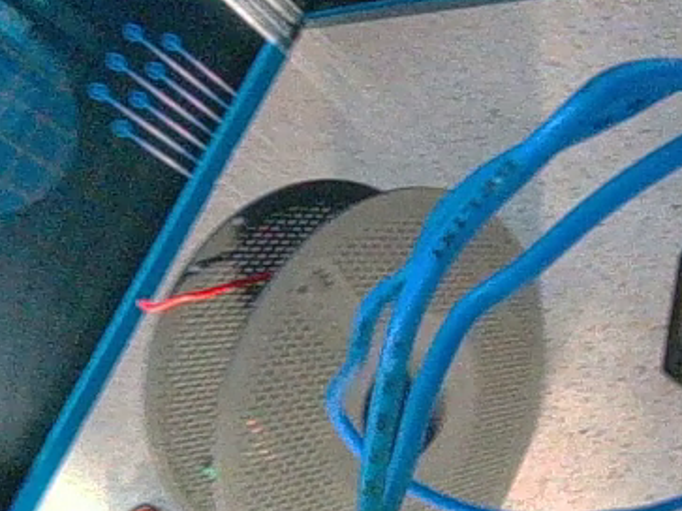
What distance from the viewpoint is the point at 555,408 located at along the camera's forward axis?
1.296 feet

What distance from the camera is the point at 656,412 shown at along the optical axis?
14.02 inches

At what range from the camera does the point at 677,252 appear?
392 millimetres

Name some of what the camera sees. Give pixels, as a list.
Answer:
- blue cable (399, 359)

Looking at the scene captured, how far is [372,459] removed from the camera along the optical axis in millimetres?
83

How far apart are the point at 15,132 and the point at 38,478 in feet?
1.16

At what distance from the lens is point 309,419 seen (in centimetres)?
29.5

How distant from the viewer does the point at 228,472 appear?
0.903ft

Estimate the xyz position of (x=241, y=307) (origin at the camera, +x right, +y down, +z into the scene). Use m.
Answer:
(-0.045, 0.024, 0.338)

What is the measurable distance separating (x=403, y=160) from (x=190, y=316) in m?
0.31

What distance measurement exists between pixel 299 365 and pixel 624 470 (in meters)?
0.18

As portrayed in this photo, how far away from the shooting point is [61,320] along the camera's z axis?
780mm

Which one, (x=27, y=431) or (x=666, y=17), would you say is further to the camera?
(x=27, y=431)

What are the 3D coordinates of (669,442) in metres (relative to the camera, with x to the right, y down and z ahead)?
(0.159, 0.090, 0.344)

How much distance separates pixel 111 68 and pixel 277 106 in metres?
0.17

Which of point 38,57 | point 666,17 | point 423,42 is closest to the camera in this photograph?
point 666,17

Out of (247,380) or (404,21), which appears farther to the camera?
(404,21)

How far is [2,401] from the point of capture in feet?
2.47
